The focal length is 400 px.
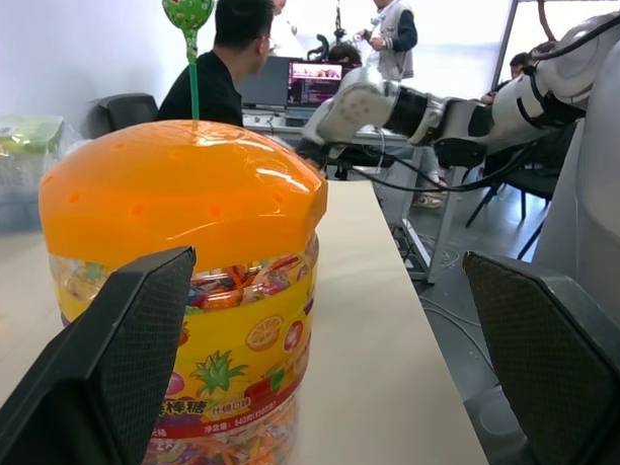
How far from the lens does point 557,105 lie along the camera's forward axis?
1.240 feet

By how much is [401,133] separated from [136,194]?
1.248ft

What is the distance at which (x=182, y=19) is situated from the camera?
20.3cm

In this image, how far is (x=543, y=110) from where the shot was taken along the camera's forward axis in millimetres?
388

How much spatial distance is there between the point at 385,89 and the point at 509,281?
40.0 cm

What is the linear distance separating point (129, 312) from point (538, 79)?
0.432 meters

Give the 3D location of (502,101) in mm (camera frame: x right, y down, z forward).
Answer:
(204, -138, 421)

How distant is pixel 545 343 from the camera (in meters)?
0.070

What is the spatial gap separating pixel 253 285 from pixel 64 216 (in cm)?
7.7

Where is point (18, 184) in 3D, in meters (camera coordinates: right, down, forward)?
(-0.411, -0.067, 0.550)

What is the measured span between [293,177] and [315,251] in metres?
0.040

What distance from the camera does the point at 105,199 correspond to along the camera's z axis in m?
0.147

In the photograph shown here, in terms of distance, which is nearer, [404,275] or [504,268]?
[504,268]

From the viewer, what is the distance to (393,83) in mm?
448

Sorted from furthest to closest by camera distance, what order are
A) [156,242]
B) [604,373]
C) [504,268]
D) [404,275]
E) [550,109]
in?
1. [404,275]
2. [550,109]
3. [156,242]
4. [504,268]
5. [604,373]

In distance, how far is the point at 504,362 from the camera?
0.274 feet

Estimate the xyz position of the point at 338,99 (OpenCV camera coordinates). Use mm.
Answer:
(32, -149, 448)

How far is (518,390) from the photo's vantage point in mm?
79

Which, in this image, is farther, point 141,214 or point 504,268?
point 141,214

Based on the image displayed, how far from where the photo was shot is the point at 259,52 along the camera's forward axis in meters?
1.163

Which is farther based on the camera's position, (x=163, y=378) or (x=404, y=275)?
(x=404, y=275)

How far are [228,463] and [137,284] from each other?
7.16 inches

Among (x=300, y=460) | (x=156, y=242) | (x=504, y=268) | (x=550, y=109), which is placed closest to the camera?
(x=504, y=268)
